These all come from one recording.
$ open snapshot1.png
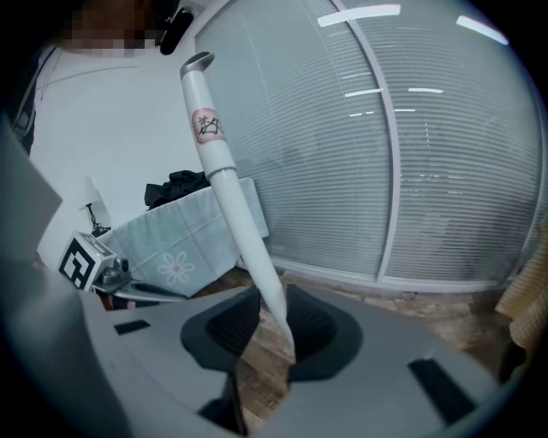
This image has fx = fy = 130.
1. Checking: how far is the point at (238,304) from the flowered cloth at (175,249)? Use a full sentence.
Between the point at (238,304) and the flowered cloth at (175,249), the distance is 555 mm.
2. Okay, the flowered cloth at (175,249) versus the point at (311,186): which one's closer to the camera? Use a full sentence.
Of the flowered cloth at (175,249) and the point at (311,186), the one in front from the camera's view is the flowered cloth at (175,249).
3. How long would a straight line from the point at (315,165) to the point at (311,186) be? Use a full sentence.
A straight line from the point at (315,165) to the point at (311,186) would be 109 mm long.
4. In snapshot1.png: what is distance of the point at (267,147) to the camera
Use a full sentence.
The camera is separated from the point at (267,147) by 689 mm.
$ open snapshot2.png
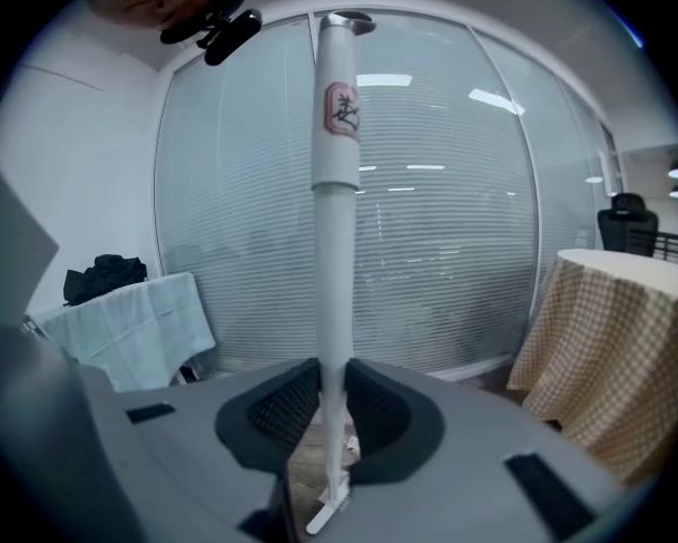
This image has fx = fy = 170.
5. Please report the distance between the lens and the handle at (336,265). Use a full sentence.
Along the camera's viewing axis, the handle at (336,265) is 88 mm out.
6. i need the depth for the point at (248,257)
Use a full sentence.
From the look of it, the point at (248,257) is 705 mm from the camera.
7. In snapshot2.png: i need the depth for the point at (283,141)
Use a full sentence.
The estimated depth of the point at (283,141) from the camera is 597 mm.
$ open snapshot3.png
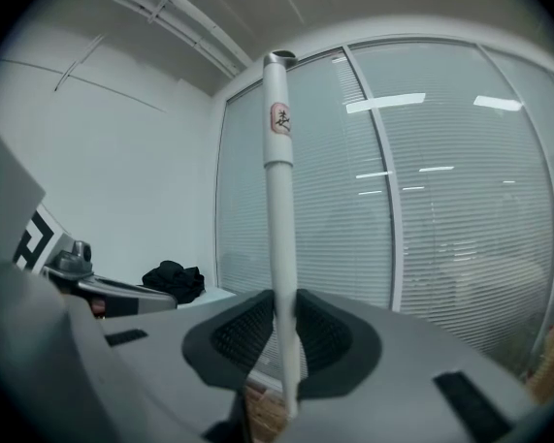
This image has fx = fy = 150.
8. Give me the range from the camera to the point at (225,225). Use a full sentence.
Along the camera's viewing axis, the point at (225,225) is 977 mm out.
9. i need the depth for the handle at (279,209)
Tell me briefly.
The scene depth at the handle at (279,209) is 103 mm.
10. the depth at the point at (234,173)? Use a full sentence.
From the viewpoint of this photo, the point at (234,173) is 959 mm away.
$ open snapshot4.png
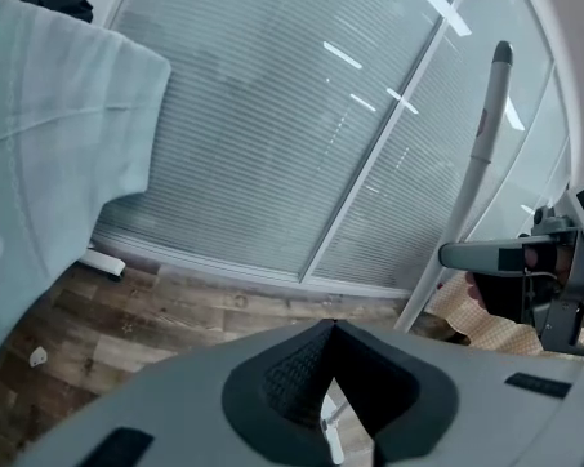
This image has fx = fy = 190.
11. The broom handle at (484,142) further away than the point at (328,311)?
no
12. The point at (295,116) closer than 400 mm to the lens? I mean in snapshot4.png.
no
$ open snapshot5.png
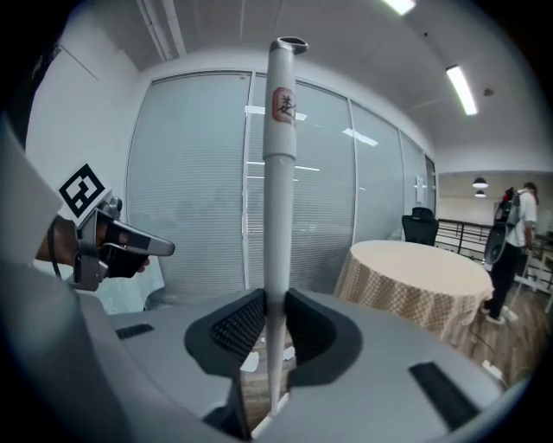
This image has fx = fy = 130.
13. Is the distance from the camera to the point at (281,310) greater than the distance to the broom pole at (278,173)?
yes
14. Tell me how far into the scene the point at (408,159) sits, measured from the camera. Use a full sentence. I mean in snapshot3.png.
From where the picture was taken, the point at (408,159) is about 443 mm away.
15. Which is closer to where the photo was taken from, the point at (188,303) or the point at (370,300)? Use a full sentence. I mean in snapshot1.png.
From the camera's viewpoint, the closer of the point at (188,303) and the point at (370,300) is the point at (188,303).
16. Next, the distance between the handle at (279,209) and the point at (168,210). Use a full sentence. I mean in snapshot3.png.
The distance separating the handle at (279,209) and the point at (168,210) is roughly 1163 mm.
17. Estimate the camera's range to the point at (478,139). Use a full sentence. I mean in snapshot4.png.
From where the picture was taken, the point at (478,139) is about 115 mm away.
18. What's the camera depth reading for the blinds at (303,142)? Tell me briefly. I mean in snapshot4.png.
The blinds at (303,142) sit 660 mm from the camera.
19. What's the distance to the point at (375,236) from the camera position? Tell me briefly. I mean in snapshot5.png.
The point at (375,236) is at a depth of 1364 mm.
